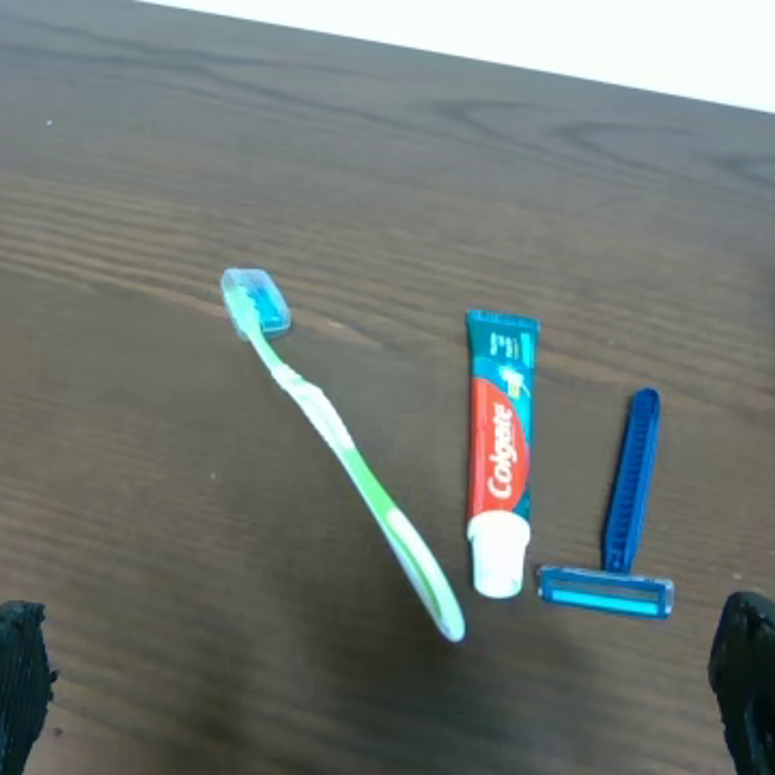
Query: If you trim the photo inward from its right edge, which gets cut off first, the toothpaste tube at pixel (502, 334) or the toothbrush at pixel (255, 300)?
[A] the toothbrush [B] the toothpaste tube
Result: B
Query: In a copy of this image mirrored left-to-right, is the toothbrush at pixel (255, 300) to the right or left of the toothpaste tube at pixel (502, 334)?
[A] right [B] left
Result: A
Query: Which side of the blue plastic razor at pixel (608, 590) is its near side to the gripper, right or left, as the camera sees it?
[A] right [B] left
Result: B
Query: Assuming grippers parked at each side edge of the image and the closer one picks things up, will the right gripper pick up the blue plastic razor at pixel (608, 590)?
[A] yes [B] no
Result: A
